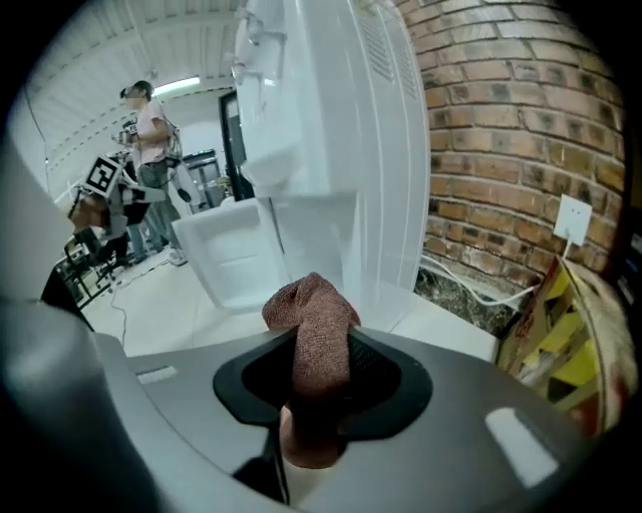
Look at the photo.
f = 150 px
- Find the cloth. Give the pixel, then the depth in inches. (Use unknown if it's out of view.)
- (315, 330), 3.4 inches
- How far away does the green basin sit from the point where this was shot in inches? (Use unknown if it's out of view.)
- unknown
